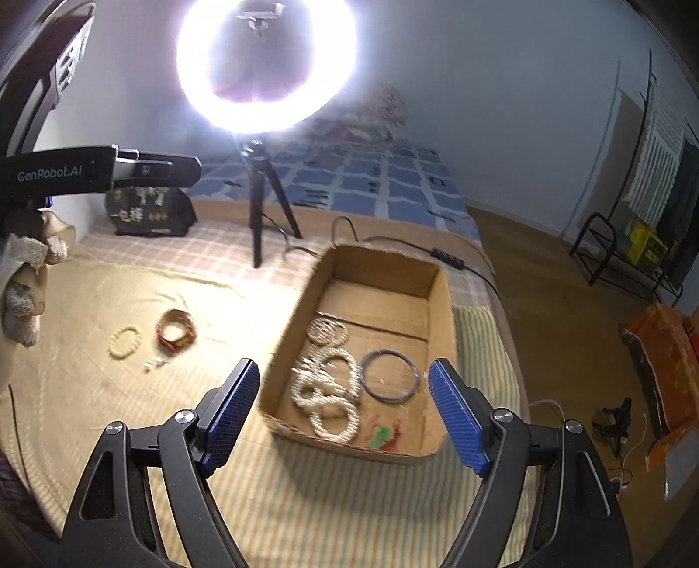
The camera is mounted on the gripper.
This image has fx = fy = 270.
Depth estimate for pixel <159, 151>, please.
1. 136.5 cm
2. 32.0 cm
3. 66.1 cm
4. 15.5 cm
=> 3
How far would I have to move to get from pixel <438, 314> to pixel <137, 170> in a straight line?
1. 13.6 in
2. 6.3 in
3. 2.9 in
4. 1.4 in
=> 1
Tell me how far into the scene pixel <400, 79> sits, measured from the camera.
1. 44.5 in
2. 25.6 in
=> 1
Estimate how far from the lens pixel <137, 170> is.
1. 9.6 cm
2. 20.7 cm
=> 1
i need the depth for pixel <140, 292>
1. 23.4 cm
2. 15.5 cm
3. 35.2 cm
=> 3
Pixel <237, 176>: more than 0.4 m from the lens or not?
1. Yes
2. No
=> 1
